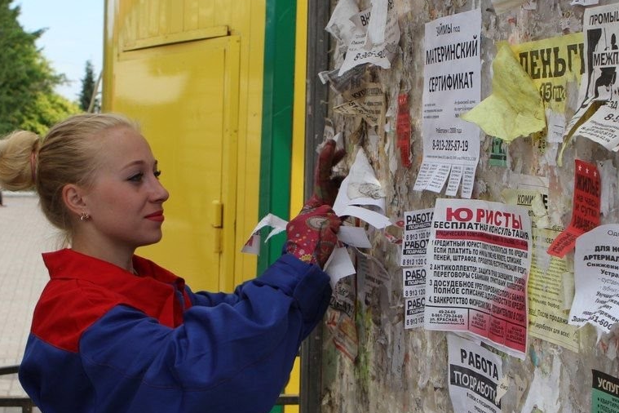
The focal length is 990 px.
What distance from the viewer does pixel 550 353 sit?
4.68ft

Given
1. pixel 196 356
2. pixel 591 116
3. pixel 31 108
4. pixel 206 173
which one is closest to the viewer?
pixel 591 116

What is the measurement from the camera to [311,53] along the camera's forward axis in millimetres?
2437

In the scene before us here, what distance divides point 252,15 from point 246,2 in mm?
77

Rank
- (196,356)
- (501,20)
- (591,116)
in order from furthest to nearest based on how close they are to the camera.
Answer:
(196,356) > (501,20) > (591,116)

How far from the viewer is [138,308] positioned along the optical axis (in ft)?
6.93

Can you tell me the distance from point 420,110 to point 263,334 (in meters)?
0.52

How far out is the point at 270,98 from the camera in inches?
153

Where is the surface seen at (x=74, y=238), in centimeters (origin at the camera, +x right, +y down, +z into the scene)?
(-56, 8, 235)

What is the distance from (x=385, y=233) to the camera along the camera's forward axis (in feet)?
6.63

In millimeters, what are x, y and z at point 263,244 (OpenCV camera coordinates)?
(-175, 146, 3800)

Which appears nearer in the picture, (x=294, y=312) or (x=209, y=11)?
(x=294, y=312)

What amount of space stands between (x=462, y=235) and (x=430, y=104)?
28cm

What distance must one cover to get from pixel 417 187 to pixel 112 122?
897 millimetres

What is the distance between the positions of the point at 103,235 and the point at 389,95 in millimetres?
754

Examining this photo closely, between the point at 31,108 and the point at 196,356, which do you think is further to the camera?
the point at 31,108

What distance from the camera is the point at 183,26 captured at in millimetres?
4479

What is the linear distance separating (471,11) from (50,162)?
1168mm

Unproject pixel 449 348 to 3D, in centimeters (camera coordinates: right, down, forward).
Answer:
(25, 25, 175)

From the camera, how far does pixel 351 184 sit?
82.9 inches

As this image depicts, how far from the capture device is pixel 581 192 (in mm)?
1328

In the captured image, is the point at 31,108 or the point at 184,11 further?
the point at 31,108

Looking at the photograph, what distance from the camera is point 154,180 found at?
93.2 inches
